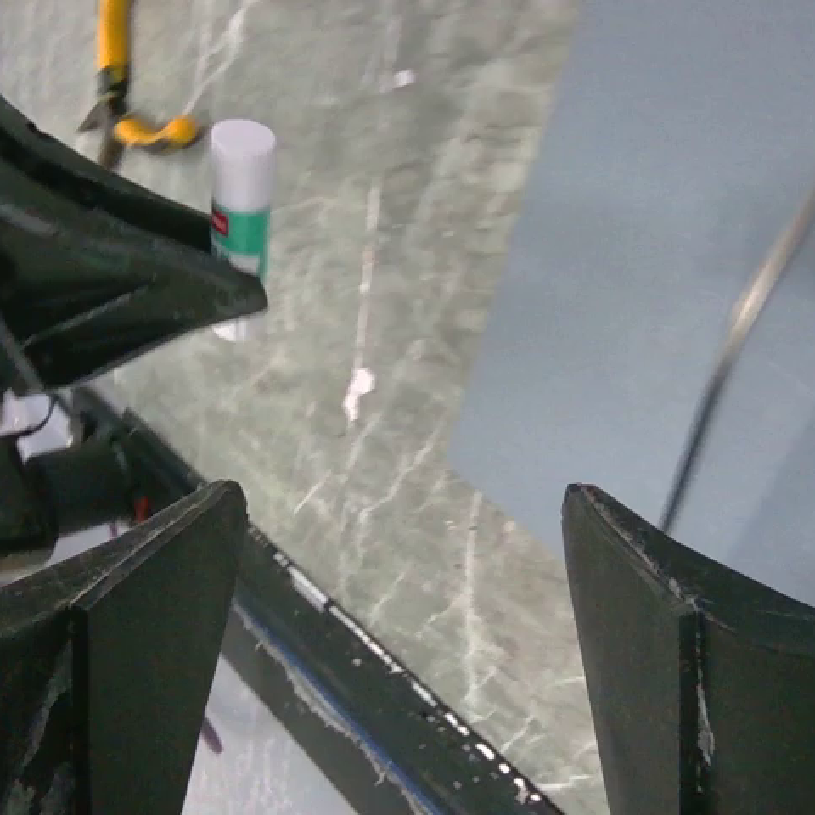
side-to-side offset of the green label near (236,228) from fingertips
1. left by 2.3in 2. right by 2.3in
1.
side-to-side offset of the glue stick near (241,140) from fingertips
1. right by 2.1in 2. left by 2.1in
2.
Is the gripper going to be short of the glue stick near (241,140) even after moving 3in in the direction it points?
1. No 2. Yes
2.
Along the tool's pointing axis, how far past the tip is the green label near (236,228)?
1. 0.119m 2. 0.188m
1.
